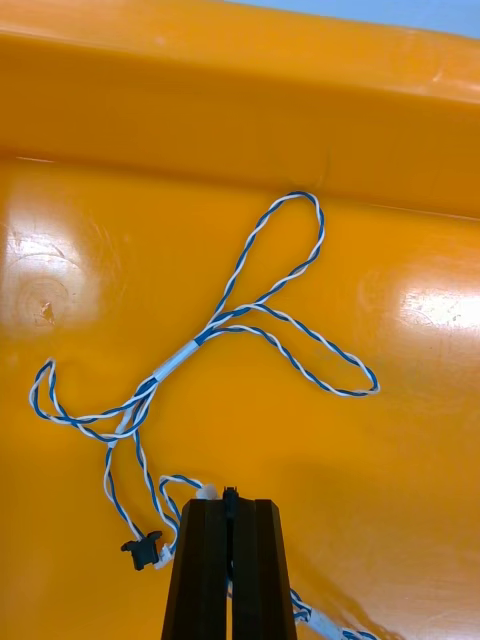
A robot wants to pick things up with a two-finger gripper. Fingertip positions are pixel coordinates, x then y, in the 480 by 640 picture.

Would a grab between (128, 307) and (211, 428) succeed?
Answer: Yes

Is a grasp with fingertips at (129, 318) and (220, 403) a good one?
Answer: Yes

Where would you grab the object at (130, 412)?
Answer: [[153, 331], [200, 393]]

